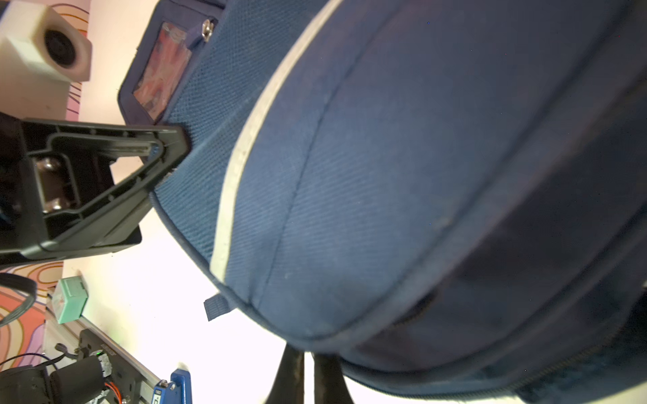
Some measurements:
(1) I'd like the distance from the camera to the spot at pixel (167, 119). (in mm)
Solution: 131 mm.
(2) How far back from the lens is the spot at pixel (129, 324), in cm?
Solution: 38 cm.
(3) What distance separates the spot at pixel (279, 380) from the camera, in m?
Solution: 0.06 m.
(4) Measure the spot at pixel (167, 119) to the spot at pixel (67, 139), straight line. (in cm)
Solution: 5 cm.
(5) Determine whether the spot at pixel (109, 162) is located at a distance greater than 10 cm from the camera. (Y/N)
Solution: Y.
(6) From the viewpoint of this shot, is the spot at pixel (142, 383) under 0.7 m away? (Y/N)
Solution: Y.
